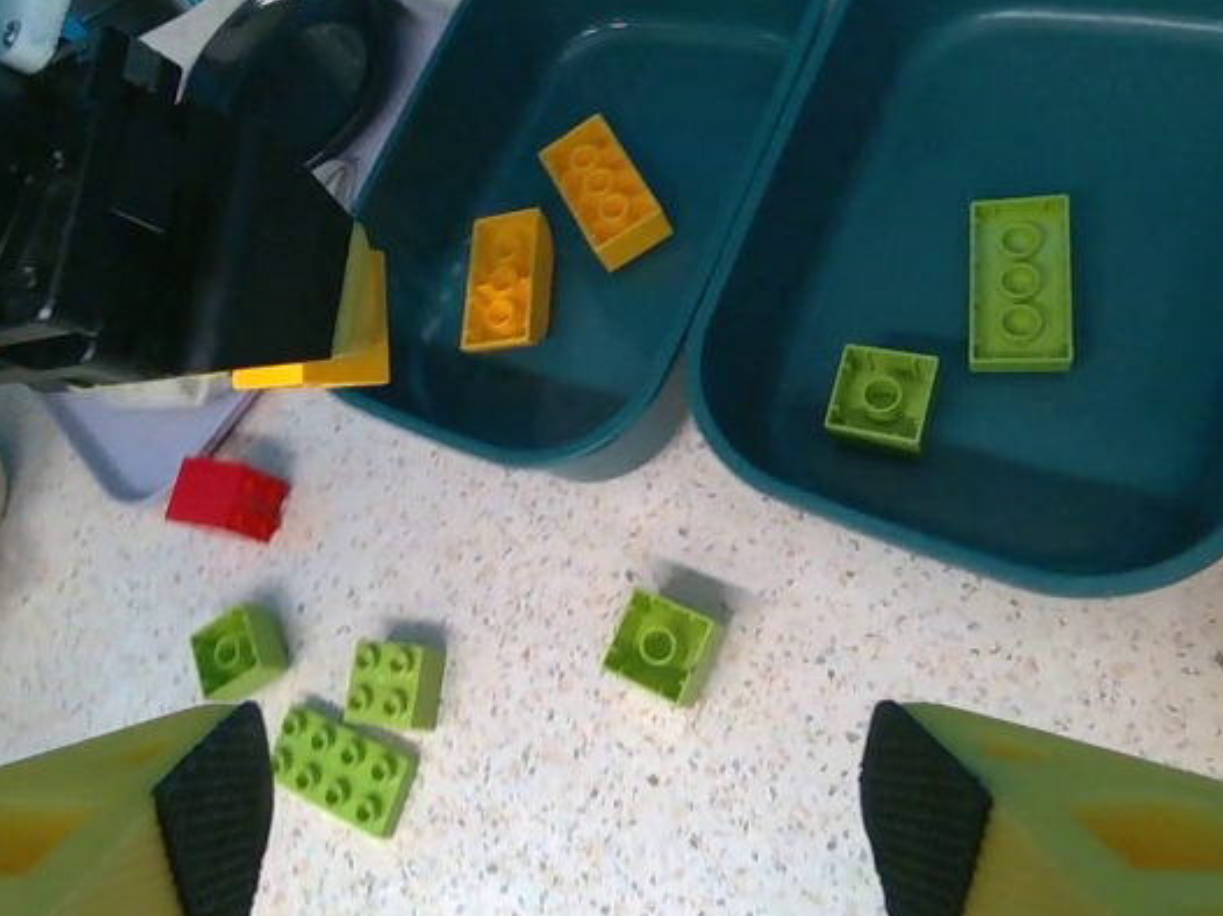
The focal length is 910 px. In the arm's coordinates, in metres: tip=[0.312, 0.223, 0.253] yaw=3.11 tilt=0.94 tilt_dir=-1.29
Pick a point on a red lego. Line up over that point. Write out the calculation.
Red lego: pixel (235, 496)
Spot straight below the gripper: (848, 789)
Gap right in the picture: about -0.246 m
Gap up in the picture: about 0.124 m
Picture right, in the arm's axes = (cos(yaw), sin(yaw)) = (cos(3.11), sin(3.11)) = (-1.000, 0.032)
Picture up, in the arm's axes = (-sin(yaw), cos(yaw)) = (-0.032, -1.000)
Move = gap right * picture right + gap up * picture up = -0.246 * (-1.000, 0.032) + 0.124 * (-0.032, -1.000) = (0.242, -0.132) m
New position = tip + move = (0.312, 0.223) + (0.242, -0.132) = (0.554, 0.091) m
Distance to move = sqrt(0.242^2 + (-0.132)^2) = 0.276 m
Lined up to begin with (within 0.02 m)? 0.276 >= 0.02, so no
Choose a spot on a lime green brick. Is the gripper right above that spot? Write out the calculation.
Lime green brick: pixel (396, 675)
Spot straight below the gripper: (848, 789)
Gap right in the picture: about -0.162 m
Gap up in the picture: about 0.043 m
Picture right, in the arm's axes = (cos(yaw), sin(yaw)) = (cos(3.11), sin(3.11)) = (-1.000, 0.032)
Picture up, in the arm's axes = (-sin(yaw), cos(yaw)) = (-0.032, -1.000)
Move = gap right * picture right + gap up * picture up = -0.162 * (-1.000, 0.032) + 0.043 * (-0.032, -1.000) = (0.161, -0.048) m
New position = tip + move = (0.312, 0.223) + (0.161, -0.048) = (0.473, 0.175) m
Distance to move = sqrt(0.161^2 + (-0.048)^2) = 0.168 m
Lined up (within 0.02 m)? 0.168 >= 0.02, so no
